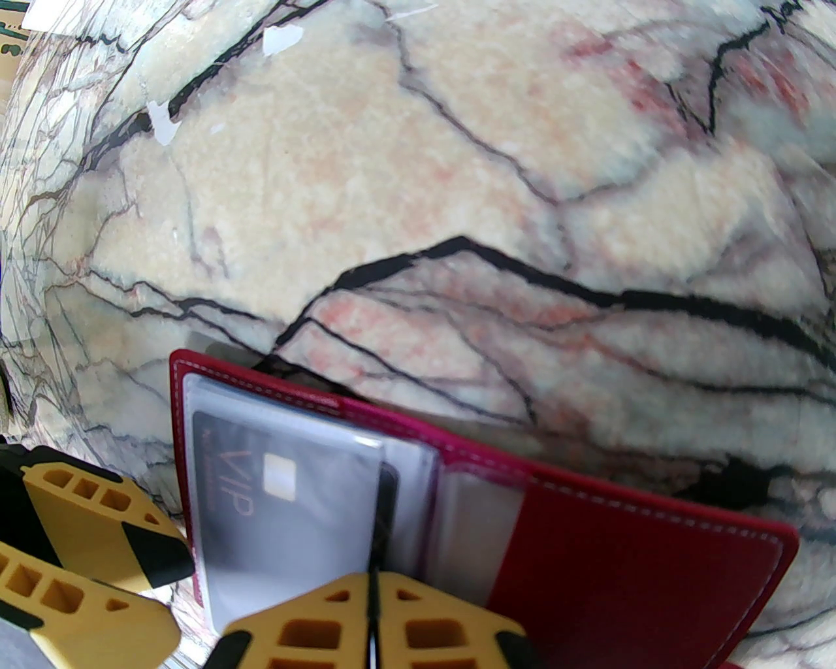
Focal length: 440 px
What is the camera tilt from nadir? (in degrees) 26
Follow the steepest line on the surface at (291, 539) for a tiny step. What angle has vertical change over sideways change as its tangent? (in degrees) 6
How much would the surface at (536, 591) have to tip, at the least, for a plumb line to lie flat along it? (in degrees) 85
